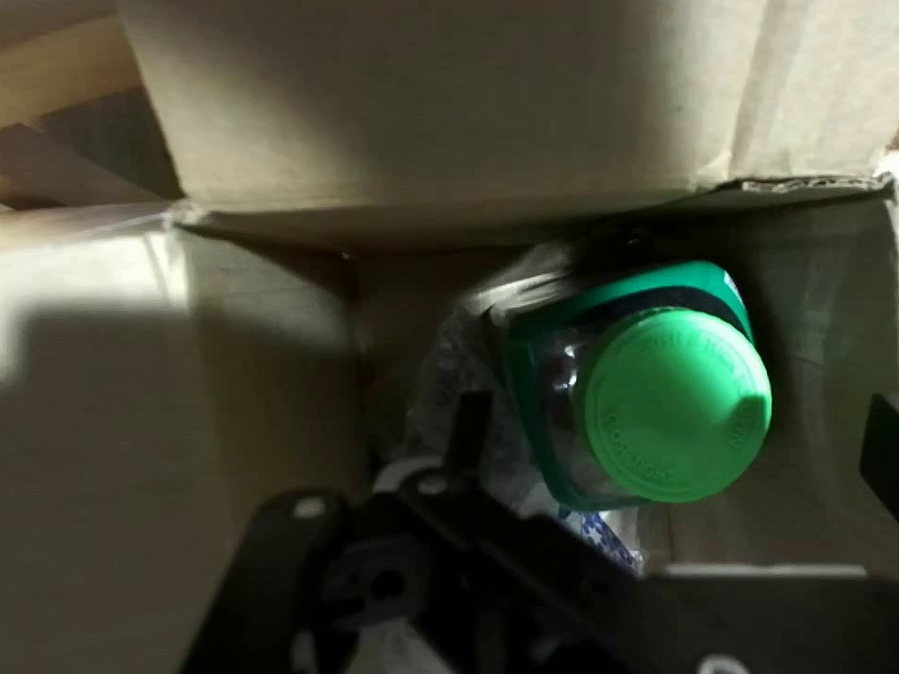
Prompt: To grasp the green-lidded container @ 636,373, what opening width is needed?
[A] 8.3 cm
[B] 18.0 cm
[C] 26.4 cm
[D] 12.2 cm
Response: A

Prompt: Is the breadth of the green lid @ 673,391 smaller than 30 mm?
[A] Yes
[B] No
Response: B

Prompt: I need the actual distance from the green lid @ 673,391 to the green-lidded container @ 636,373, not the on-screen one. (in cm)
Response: 1.2 cm

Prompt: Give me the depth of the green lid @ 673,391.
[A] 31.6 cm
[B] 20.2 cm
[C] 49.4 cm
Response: B

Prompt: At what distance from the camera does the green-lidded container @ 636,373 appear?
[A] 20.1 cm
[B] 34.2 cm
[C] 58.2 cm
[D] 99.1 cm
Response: A

